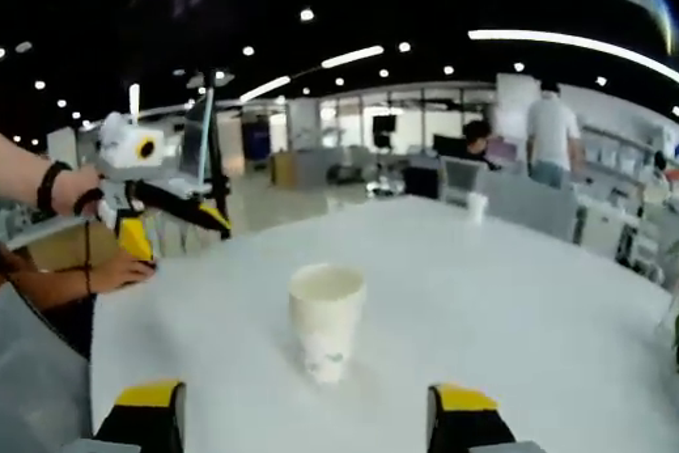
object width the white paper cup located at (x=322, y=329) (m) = 0.061
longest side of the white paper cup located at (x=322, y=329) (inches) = 4.7
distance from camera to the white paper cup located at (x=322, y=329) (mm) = 246
